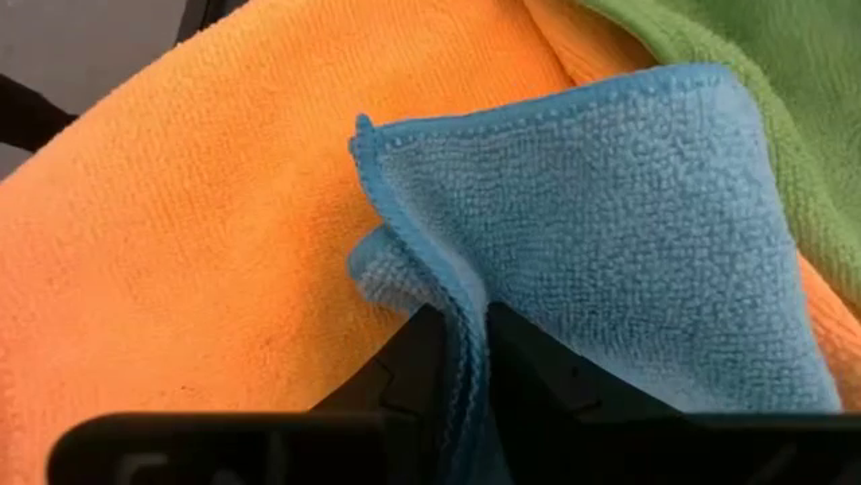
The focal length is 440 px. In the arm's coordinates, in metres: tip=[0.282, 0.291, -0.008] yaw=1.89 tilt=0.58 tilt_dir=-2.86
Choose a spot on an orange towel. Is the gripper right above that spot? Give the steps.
Orange towel: at (203, 229)
Going straight down, the gripper lands at: (468, 320)
Gap right in the picture ≈ -0.067 m
Gap up in the picture ≈ 0.022 m
Picture right, in the arm's axes = (cos(yaw), sin(yaw)) = (cos(1.89), sin(1.89)) = (-0.314, 0.949)
Picture up, in the arm's axes = (-sin(yaw), cos(yaw)) = (-0.949, -0.314)
Move = gap right × picture right + gap up × picture up = -0.067 × (-0.314, 0.949) + 0.022 × (-0.949, -0.314) = (0.000, -0.070) m
Goal = tip + move = (0.282, 0.291) + (0.000, -0.070) = (0.282, 0.221) m
Length of the move = √(0.000² + (-0.070)²) = 0.070 m
Lined up (within 0.02 m)? 0.070 ≥ 0.02, so no
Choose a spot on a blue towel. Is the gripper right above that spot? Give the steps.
Blue towel: at (606, 229)
Going straight down, the gripper lands at: (468, 320)
Gap right in the picture ≈ 0.026 m
Gap up in the picture ≈ 0.018 m
Picture right, in the arm's axes = (cos(yaw), sin(yaw)) = (cos(1.89), sin(1.89)) = (-0.314, 0.949)
Picture up, in the arm's axes = (-sin(yaw), cos(yaw)) = (-0.949, -0.314)
Move = gap right × picture right + gap up × picture up = 0.026 × (-0.314, 0.949) + 0.018 × (-0.949, -0.314) = (-0.025, 0.019) m
Goal = tip + move = (0.282, 0.291) + (-0.025, 0.019) = (0.257, 0.310) m
Length of the move = √((-0.025)² + 0.019²) = 0.031 m
Lined up (within 0.02 m)? 0.031 ≥ 0.02, so no
